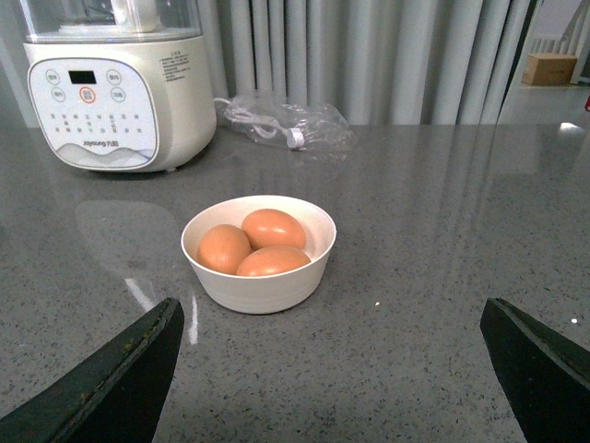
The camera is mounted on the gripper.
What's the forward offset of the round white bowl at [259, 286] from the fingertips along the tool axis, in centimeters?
Close to 11 cm.
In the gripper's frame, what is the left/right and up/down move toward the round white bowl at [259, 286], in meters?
Move the gripper 0.03 m left and 0.09 m down.
